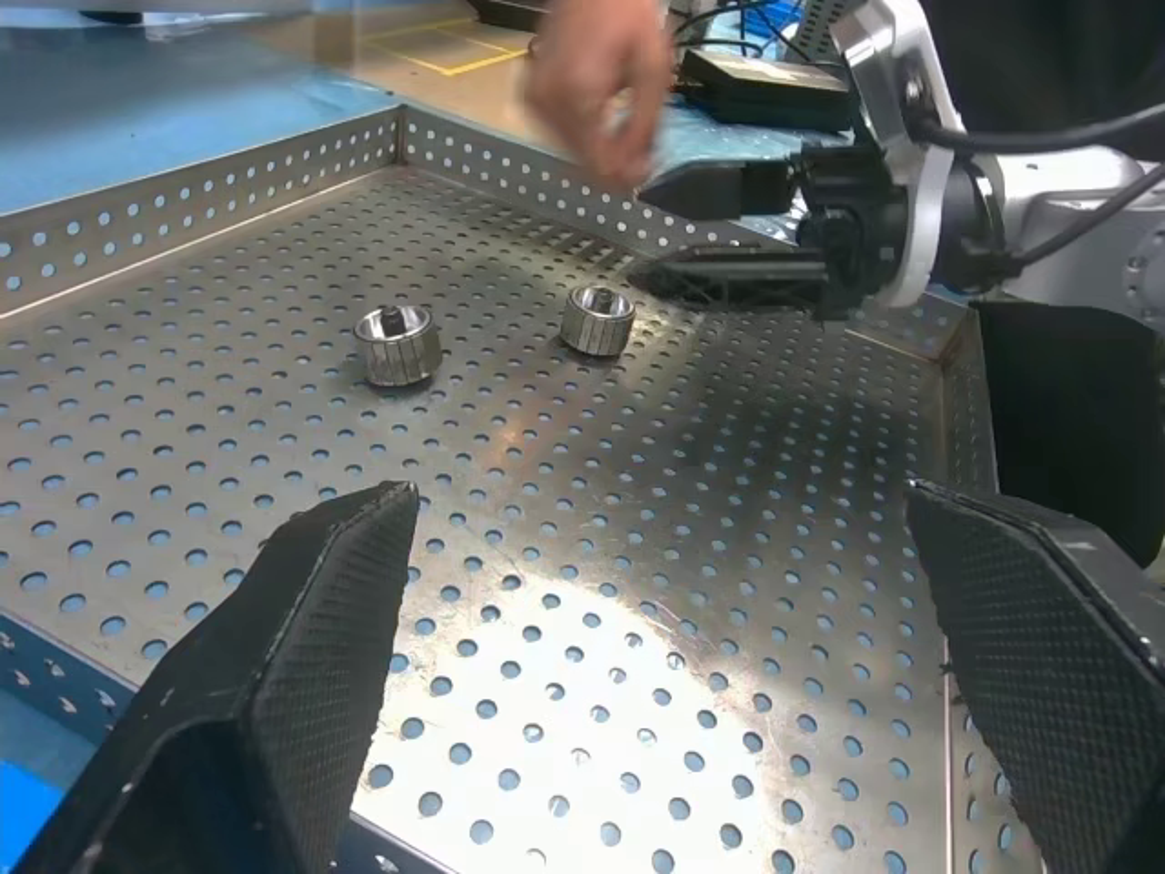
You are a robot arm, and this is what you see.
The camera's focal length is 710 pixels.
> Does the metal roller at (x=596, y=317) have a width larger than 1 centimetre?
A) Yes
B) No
A)
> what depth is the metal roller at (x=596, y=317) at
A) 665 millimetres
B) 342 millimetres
B)
